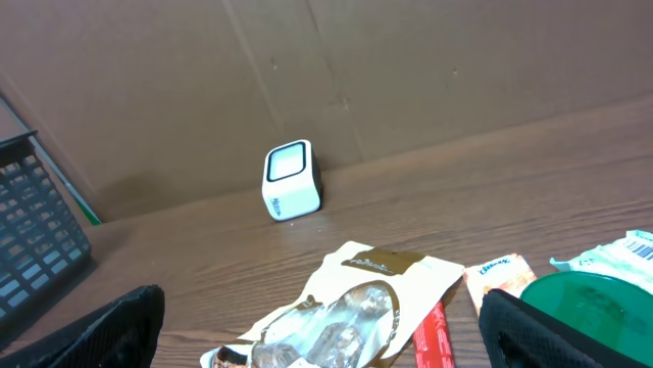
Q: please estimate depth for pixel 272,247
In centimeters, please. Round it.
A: 49 cm.
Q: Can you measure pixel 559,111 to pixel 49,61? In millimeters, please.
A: 1027 mm.
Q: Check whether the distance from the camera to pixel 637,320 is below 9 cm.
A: No.
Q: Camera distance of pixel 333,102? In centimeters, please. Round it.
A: 61 cm.
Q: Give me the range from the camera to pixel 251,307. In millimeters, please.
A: 392 mm.
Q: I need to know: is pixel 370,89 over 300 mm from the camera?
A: Yes.
